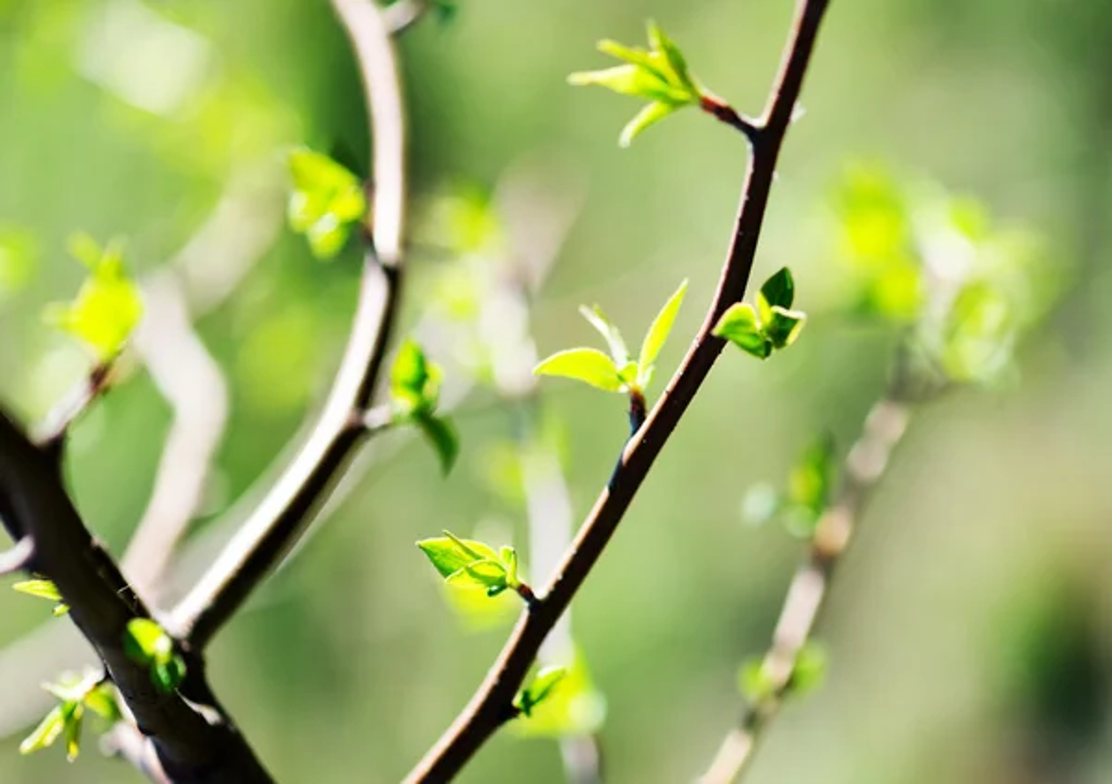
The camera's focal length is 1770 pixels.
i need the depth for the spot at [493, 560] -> That's 27.6 centimetres.
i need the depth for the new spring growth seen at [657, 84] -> That's 27.3 centimetres.
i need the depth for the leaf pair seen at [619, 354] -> That's 27.1 centimetres.
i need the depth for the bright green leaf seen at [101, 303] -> That's 30.7 centimetres.
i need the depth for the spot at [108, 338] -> That's 30.6 centimetres.
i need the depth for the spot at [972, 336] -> That's 45.7 centimetres.
